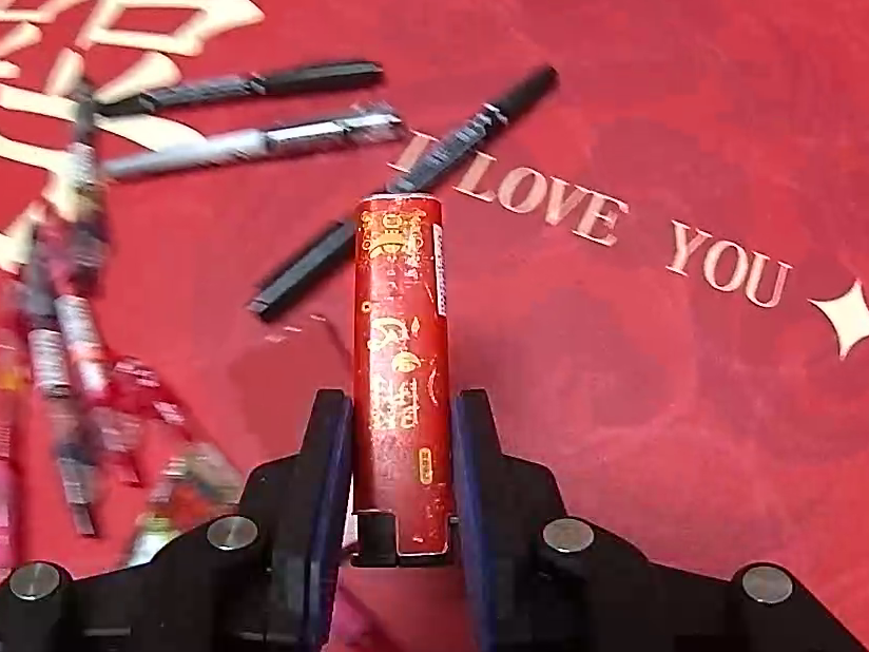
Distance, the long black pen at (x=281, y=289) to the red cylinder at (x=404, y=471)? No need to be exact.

About 111 millimetres, straight-line.

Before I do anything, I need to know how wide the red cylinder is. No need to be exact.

18 millimetres

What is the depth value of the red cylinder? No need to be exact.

108 millimetres from the camera.

